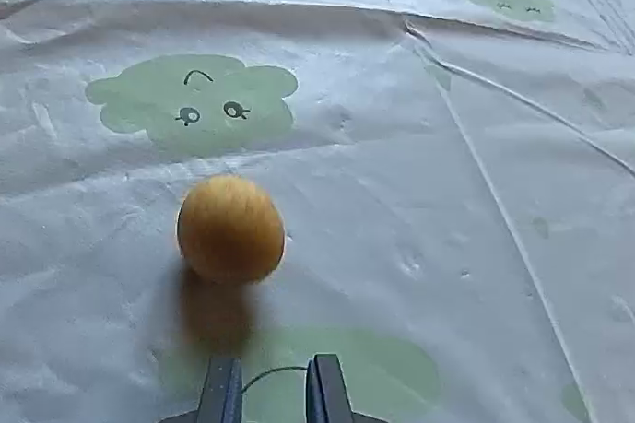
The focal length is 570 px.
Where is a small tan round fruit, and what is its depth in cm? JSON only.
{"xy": [230, 231], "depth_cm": 12.5}
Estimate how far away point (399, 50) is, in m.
0.216
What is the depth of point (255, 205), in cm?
12.8
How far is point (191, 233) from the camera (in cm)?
12.9
